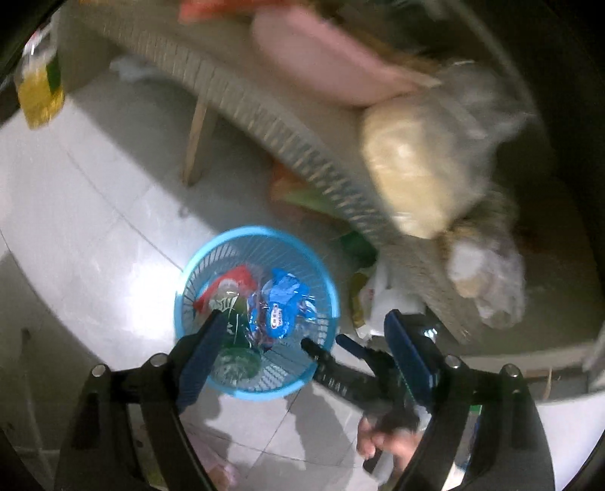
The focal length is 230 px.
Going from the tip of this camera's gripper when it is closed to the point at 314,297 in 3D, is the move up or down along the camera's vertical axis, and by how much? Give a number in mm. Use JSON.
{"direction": "down", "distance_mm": 34}

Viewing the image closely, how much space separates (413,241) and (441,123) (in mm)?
147

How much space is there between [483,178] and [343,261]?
45.0cm

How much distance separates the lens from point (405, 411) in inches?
6.07

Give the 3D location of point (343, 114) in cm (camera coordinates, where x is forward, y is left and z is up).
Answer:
(24.7, -4.9, 17.3)

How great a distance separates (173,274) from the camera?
0.43 meters

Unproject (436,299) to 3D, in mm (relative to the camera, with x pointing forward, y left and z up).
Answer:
(326, -215, -71)

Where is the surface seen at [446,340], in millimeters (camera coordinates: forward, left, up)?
(437, -329, -196)

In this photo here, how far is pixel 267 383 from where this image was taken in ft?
1.13

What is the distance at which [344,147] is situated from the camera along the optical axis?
0.23 meters

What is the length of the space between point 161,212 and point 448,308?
1.942 ft

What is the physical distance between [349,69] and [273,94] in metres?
0.08

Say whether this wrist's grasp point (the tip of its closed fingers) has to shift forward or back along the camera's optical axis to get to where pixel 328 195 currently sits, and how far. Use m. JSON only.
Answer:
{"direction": "forward", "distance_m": 0.130}

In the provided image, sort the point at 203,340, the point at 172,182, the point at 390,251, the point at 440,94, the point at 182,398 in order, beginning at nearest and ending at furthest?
1. the point at 182,398
2. the point at 203,340
3. the point at 440,94
4. the point at 390,251
5. the point at 172,182

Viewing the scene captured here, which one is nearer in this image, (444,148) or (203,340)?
(203,340)

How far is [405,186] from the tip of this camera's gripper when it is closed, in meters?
0.19

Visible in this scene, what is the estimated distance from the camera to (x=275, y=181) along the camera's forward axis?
18.64 inches

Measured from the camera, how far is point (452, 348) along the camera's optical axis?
1.398ft

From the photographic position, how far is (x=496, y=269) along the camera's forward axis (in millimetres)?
301

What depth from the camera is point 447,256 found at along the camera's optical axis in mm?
287

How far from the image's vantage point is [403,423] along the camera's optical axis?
0.15m

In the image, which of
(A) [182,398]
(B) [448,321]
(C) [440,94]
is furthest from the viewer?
(B) [448,321]

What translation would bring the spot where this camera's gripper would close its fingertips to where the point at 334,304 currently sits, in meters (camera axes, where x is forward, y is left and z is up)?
(0.229, -0.049, -0.043)

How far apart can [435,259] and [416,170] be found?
13.4 centimetres

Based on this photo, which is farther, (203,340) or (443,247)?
(443,247)

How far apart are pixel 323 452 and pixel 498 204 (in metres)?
0.75
